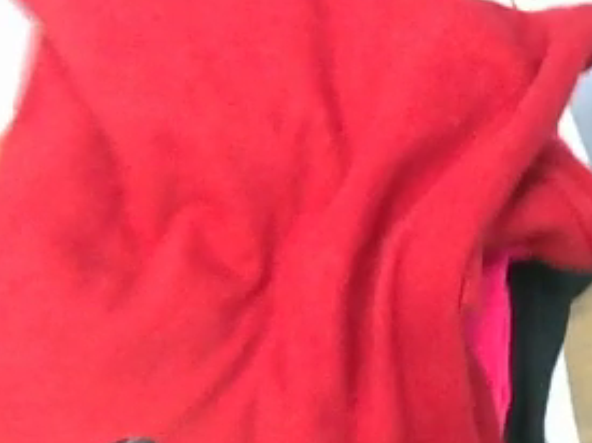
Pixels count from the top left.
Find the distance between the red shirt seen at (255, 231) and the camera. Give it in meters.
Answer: I'd say 0.304 meters.
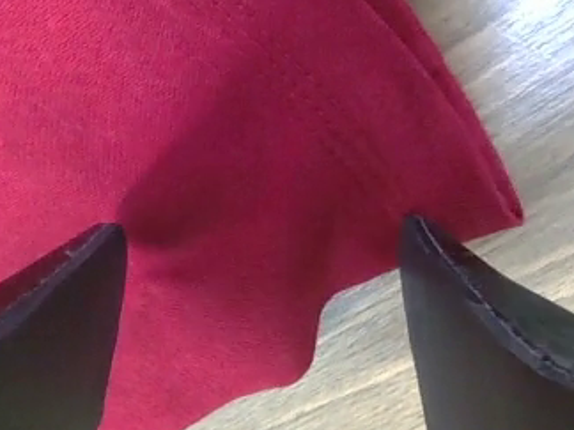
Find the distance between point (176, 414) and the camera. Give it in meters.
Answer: I'd say 0.182 meters.
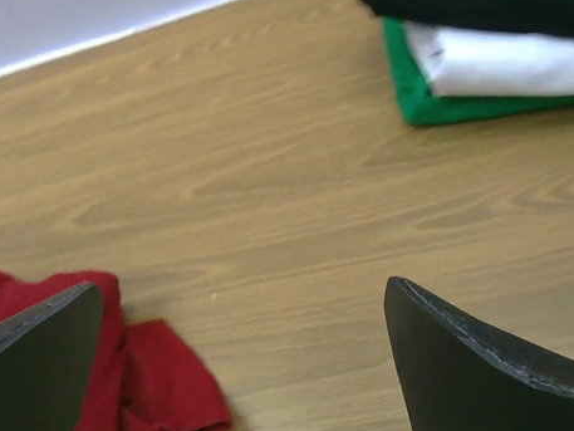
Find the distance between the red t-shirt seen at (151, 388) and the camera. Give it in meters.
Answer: I'd say 0.298 meters.
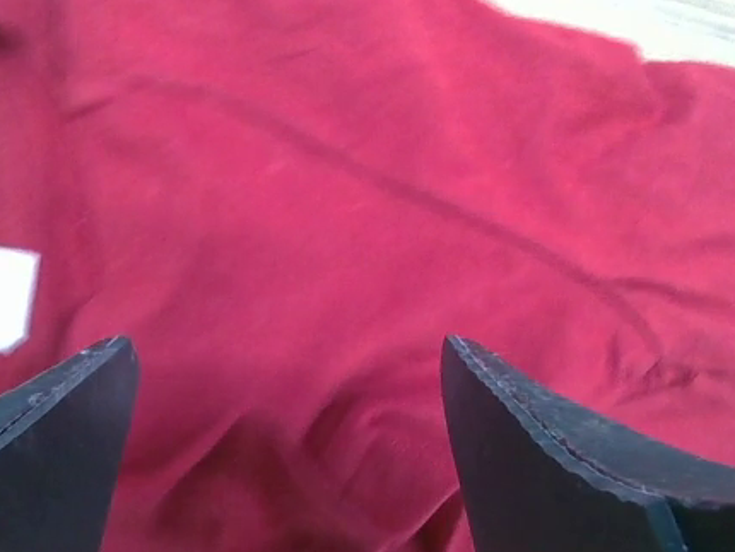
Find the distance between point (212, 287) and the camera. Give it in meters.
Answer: I'd say 0.211 meters.
